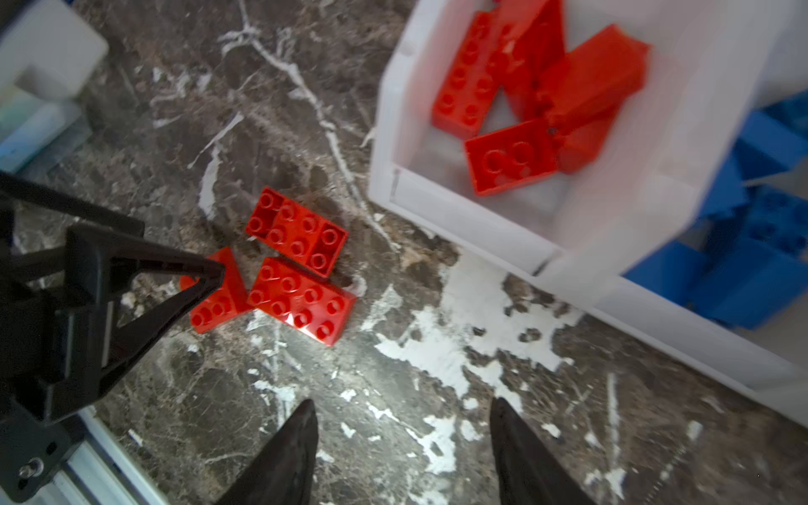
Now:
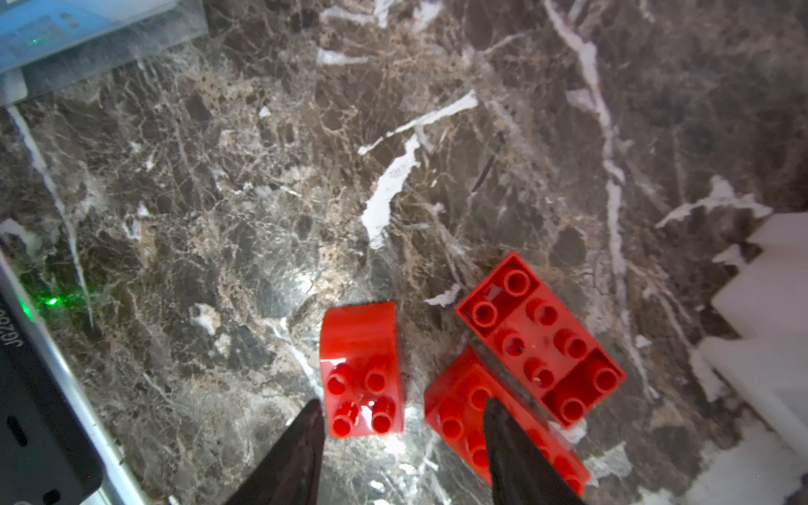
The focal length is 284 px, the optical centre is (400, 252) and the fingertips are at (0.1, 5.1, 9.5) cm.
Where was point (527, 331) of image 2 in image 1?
[284, 227]
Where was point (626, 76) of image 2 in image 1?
[316, 73]
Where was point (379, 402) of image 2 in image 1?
[219, 302]
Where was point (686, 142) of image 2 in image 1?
[360, 95]
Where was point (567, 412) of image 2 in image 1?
[319, 265]
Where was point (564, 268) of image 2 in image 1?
[319, 190]
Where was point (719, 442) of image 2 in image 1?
[447, 262]
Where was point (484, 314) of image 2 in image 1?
[254, 224]
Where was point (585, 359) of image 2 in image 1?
[320, 231]
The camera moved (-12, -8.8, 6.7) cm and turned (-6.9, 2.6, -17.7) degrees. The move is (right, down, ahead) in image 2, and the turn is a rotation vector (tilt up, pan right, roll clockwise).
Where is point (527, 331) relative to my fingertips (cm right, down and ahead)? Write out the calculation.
In image 1: (284, 227)
Lens distortion: small
With the camera's turn undone = (284, 227) rotated by (6.9, -2.6, 17.7) degrees = (285, 154)
Disparity in x = 285 - 527 = -242 px
Pixels from centre = 285 - 400 = -115 px
Depth = (focal length * move right - pixels from centre * move ahead) / disparity = (284 * (-12) - (-115) * 6.7) / (-242) = (-3408 - (-770.5)) / (-242) = -2637.5 / (-242) = 10.9 cm
Right of the camera: about 4.9 cm
Down from the camera: about 2.8 cm
From the fingertips = (right, down, depth) - fingertips = (4.9, 2.8, 10.9) - (0.1, 5.1, 9.5) = (4.8, -2.3, 1.4) cm
Between the fingers? no
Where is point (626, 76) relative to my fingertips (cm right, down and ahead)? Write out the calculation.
In image 1: (316, 73)
Lens distortion: small
With the camera's turn undone = (316, 73) rotated by (6.9, -2.6, 17.7) degrees = (364, -3)
Disparity in x = 364 - 626 = -262 px
Pixels from centre = 364 - 400 = -36 px
Depth = (focal length * move right - pixels from centre * move ahead) / disparity = (284 * (-12) - (-36) * 6.7) / (-262) = (-3408 - (-241.2)) / (-262) = -3166.8 / (-262) = 12.1 cm
Right of the camera: about 9.7 cm
Down from the camera: about -7.0 cm
From the fingertips = (right, down, depth) - fingertips = (9.7, -7.0, 12.1) - (0.1, 5.1, 9.5) = (9.6, -12.1, 2.6) cm
Between the fingers? no
